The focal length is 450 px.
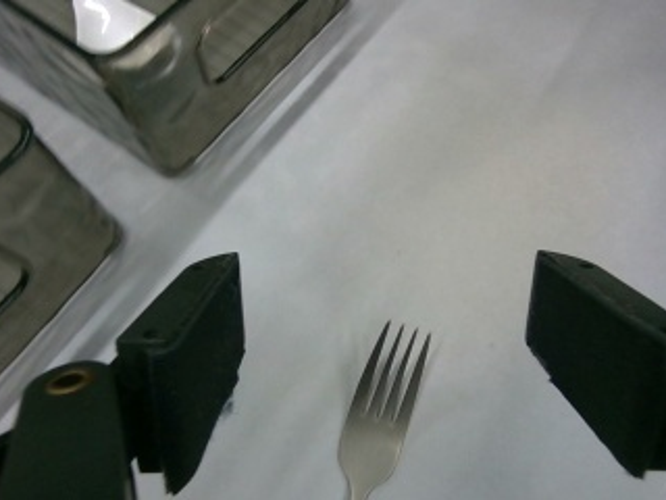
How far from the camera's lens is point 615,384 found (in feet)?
0.243

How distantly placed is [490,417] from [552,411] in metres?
0.027

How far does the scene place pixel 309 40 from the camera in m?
0.240

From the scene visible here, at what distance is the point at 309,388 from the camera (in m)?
0.182

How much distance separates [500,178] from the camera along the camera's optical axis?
0.719 feet

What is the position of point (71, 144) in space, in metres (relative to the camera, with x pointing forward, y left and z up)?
(0.218, 0.123, 0.050)

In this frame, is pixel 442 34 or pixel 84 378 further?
pixel 442 34

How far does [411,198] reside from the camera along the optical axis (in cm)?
21.4

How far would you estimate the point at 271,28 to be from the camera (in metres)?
0.203

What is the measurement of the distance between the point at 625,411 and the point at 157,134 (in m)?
0.177

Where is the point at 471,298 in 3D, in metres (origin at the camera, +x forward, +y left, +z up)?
(0.198, -0.062, -0.022)

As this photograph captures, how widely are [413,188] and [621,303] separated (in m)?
0.147

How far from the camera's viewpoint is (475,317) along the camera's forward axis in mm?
195

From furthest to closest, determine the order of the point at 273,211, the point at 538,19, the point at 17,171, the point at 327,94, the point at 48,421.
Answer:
the point at 538,19 → the point at 327,94 → the point at 273,211 → the point at 17,171 → the point at 48,421

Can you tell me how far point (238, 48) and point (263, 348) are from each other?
0.126 meters

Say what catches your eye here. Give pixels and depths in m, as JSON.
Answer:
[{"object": "fork", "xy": [383, 415], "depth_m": 0.179}]

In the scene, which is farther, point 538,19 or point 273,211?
point 538,19

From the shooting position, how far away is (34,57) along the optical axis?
18.1 centimetres
